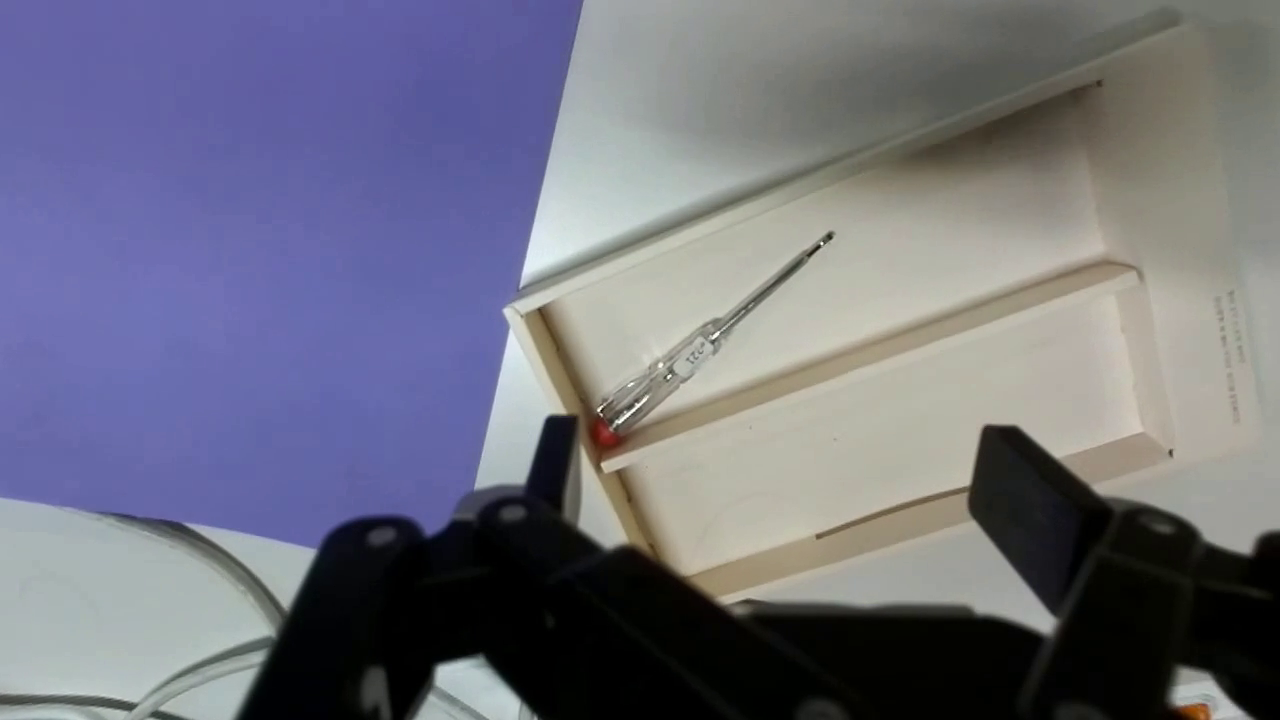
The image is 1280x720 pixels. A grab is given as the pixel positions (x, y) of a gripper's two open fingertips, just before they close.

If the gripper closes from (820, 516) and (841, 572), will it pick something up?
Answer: Yes

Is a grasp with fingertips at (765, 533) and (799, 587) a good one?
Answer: Yes

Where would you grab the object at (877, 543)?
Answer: [[834, 499], [855, 578]]

